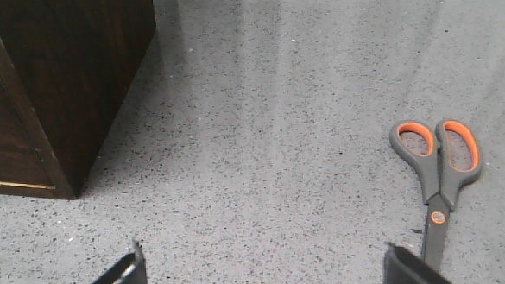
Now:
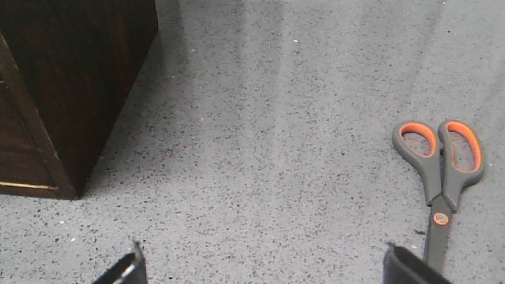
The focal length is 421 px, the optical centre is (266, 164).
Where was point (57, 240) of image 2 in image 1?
[55, 240]
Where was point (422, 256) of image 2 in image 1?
[420, 255]
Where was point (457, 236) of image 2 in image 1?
[455, 235]
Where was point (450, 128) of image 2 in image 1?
[447, 127]
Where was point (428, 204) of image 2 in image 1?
[425, 203]
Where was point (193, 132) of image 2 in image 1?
[191, 132]
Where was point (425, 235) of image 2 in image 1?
[422, 234]
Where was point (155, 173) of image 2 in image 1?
[153, 173]
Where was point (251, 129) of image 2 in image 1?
[249, 128]
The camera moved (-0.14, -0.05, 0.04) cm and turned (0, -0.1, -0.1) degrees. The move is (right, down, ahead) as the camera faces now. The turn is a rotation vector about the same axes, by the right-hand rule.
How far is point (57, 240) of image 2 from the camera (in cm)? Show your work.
Match in image 1: (55, 240)
Lens distortion: small
Without the rotation = (55, 240) rotated by (0, 0.1, 0.1) degrees = (56, 240)
Disparity in x = 56 - 57 = -1 px, too small to triangulate
Depth by eye: about 30.5 cm
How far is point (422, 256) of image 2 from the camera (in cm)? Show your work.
Match in image 1: (420, 255)
Lens distortion: small
Without the rotation = (420, 255) rotated by (0, 0.1, 0.1) degrees = (421, 255)
Disparity in x = 421 - 422 = -1 px, too small to triangulate
Depth by eye: about 31.0 cm
